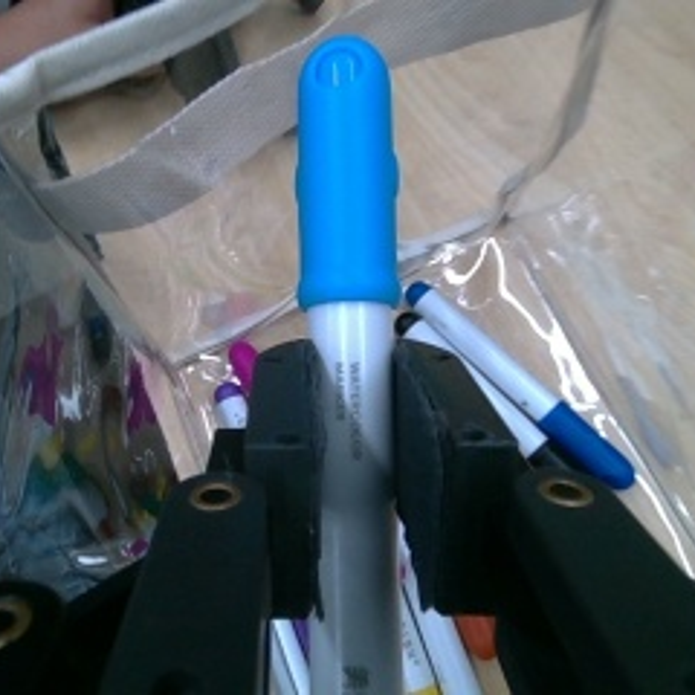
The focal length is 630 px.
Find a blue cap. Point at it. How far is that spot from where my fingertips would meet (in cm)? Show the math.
Where the fingertips would meet: at (347, 384), depth: about 11.2 cm
Blue cap: at (348, 175), depth: about 11.1 cm
Forward = object depth - fingertip depth = 11.1 - 11.2 = -0.1 cm
Right of the fingertips: about 0.0 cm
Down from the fingertips: about -3.7 cm
Total distance = sqrt(forward^2 + right^2 + down^2) = sqrt((-0.1)^2 + 0.0^2 + (-3.7)^2) = 3.7 cm
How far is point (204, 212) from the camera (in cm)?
35.8
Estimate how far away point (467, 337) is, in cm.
30.2
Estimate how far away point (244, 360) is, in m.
0.318
